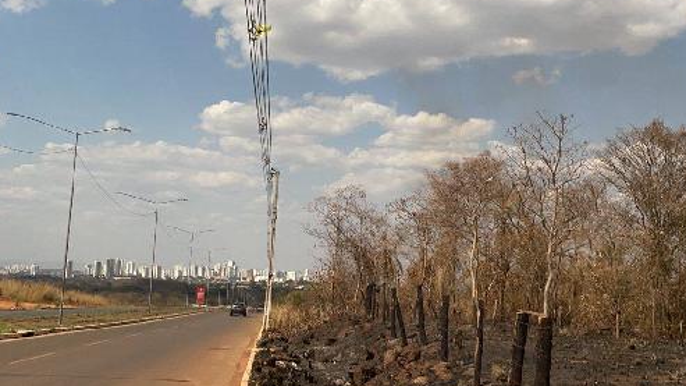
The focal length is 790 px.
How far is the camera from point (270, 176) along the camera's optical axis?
42926 mm

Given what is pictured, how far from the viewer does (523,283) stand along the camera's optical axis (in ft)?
98.2

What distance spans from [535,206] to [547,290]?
13.1 metres

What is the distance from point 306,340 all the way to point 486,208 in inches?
472

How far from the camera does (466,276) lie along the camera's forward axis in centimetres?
3554

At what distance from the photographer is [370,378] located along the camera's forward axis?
16.2 metres

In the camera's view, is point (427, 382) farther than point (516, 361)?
Yes

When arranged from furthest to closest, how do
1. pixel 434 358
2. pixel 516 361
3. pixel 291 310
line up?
pixel 291 310 → pixel 434 358 → pixel 516 361

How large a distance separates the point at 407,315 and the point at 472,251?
381 cm

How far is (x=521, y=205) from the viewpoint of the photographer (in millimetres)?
32745

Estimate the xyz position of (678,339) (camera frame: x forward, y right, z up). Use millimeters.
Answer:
(22998, 9877, -4304)

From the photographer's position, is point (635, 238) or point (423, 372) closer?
point (423, 372)

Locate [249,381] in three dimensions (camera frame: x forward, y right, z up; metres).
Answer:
(14.93, -1.77, -3.57)

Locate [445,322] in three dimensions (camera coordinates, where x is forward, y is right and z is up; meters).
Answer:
(15.71, 2.06, -2.59)

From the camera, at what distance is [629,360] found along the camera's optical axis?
15357 mm

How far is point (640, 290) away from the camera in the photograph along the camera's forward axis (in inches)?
948

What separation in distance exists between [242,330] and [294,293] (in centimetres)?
1660

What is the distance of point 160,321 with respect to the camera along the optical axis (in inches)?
2019

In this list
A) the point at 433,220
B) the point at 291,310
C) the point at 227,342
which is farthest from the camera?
the point at 291,310

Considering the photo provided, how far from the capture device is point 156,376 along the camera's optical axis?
1721 centimetres

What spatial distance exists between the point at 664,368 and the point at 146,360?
1330 centimetres

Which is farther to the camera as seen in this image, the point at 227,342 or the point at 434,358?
the point at 227,342

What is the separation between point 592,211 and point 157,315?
39316 millimetres
